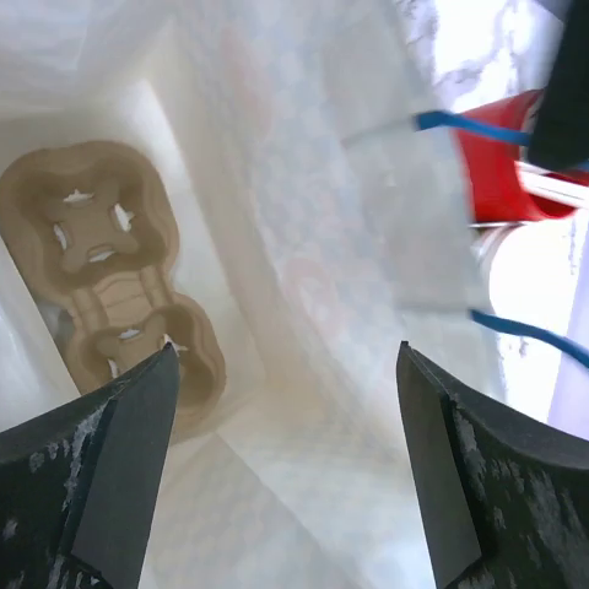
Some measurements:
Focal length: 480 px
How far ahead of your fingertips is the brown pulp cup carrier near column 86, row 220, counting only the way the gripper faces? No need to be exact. 18 centimetres
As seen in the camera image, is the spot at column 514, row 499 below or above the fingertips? below
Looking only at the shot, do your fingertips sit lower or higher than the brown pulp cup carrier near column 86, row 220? lower
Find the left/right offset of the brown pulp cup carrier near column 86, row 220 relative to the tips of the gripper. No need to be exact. left by 15 centimetres
